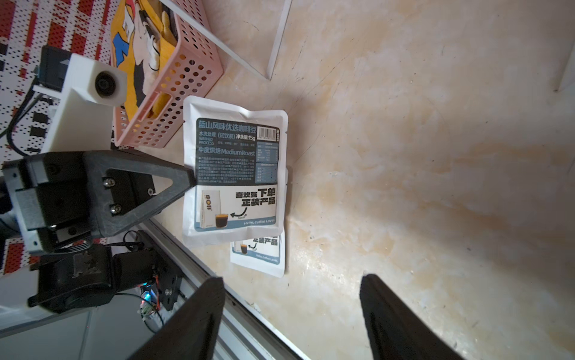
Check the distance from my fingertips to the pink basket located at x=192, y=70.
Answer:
About 14.0 in
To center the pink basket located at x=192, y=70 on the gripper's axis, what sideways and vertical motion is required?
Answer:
Left: 6.4 in, then up: 3.4 in
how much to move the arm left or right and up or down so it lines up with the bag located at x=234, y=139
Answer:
Left: 2.1 in, then up: 1.3 in
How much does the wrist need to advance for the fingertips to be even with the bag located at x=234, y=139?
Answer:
About 4.8 in
